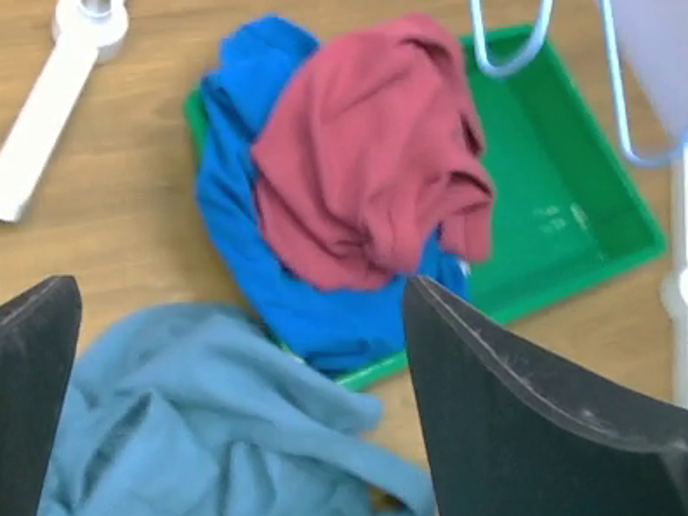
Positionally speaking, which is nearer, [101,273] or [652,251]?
[101,273]

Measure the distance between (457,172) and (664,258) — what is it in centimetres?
27.9

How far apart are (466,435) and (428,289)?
0.036 meters

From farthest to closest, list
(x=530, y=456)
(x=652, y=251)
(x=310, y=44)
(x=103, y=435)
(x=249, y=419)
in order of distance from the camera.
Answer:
(x=652, y=251), (x=310, y=44), (x=249, y=419), (x=103, y=435), (x=530, y=456)

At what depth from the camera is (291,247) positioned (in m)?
0.486

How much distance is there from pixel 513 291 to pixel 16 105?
445 millimetres

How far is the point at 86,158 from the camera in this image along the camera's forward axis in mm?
508

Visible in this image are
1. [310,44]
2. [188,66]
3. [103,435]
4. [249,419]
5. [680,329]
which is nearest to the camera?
[103,435]

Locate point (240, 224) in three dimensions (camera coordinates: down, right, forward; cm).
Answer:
(-2.3, -7.1, 46.1)

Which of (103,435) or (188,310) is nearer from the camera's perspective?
(103,435)

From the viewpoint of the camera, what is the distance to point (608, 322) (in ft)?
2.132

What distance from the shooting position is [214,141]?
1.532 ft

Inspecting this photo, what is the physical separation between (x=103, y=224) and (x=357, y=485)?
0.265 meters

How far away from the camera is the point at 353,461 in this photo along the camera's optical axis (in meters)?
0.471

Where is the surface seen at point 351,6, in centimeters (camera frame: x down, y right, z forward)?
(-25.0, 0.8, 66.4)

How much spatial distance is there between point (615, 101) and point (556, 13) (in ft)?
0.401

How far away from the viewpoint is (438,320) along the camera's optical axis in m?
0.123

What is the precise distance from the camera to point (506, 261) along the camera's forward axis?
0.626m

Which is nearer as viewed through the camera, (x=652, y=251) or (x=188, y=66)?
(x=188, y=66)

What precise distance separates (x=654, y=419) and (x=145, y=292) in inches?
17.84

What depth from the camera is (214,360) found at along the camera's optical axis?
43.7 centimetres

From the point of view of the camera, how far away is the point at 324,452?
459mm

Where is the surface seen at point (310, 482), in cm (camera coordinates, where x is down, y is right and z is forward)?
(15.3, -2.4, 47.9)
